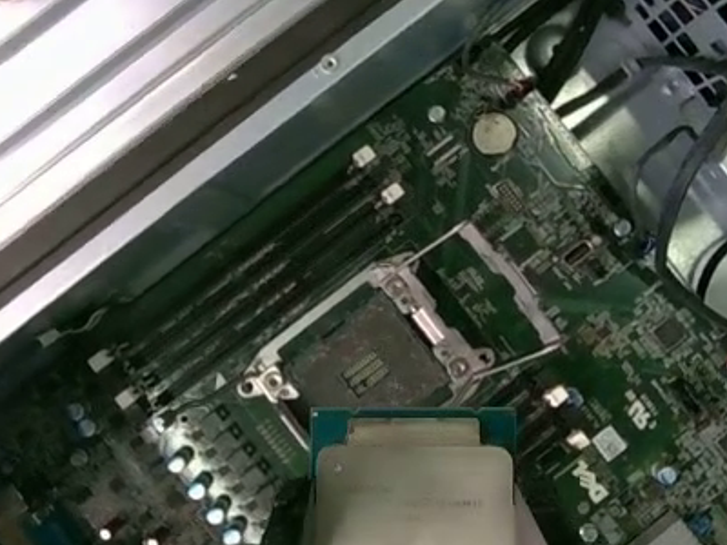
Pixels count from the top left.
Which is farther out, the surface at <527, 287> or the surface at <578, 175>? Use a full sentence. Answer: Comparing how far the surface at <527, 287> and the surface at <578, 175> are from the camera, the farther is the surface at <578, 175>.
distance camera the black cpu socket at <369, 358>
Use a full sentence. Answer: Looking through the camera, the black cpu socket at <369, 358> is about 332 mm away.
Range to the surface at <493, 258>? Use a full sentence. Answer: The distance between the lens and the surface at <493, 258> is 277 mm.
From the surface at <700, 0>, how far is the black cpu socket at <369, 358>? Use a full sentence. Answer: The black cpu socket at <369, 358> lies at a distance from the surface at <700, 0> of about 207 mm.
Find the distance between the surface at <331, 197> and the camera. Use a full sentence. Answer: The range from the camera to the surface at <331, 197> is 330 mm.
